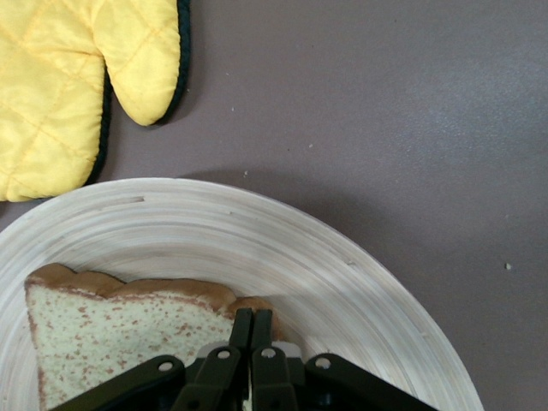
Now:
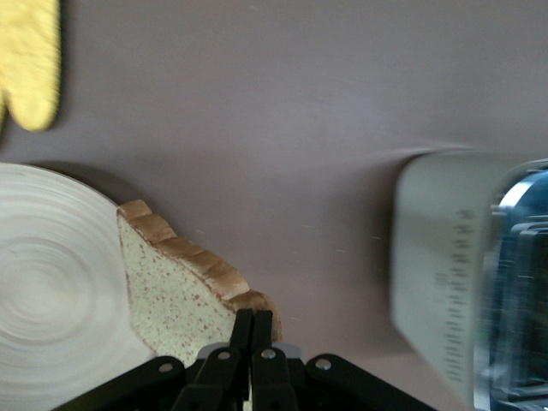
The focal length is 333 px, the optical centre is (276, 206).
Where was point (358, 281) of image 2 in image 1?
out of view
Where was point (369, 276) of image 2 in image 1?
out of view
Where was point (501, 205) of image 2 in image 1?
out of view
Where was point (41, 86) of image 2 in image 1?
[154, 32]
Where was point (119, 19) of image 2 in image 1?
out of view
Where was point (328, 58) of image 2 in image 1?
out of view
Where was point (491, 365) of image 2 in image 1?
out of view
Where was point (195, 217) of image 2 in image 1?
[488, 235]
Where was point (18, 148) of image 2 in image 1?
[134, 167]
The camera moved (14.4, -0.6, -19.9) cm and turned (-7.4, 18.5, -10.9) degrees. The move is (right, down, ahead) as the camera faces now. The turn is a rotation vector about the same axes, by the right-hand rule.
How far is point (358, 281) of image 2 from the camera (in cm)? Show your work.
In image 1: out of view, so can't triangulate
Depth by eye ≈ 44.0 cm
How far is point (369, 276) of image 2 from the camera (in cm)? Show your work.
In image 1: out of view, so can't triangulate
Depth by eye ≈ 44.1 cm
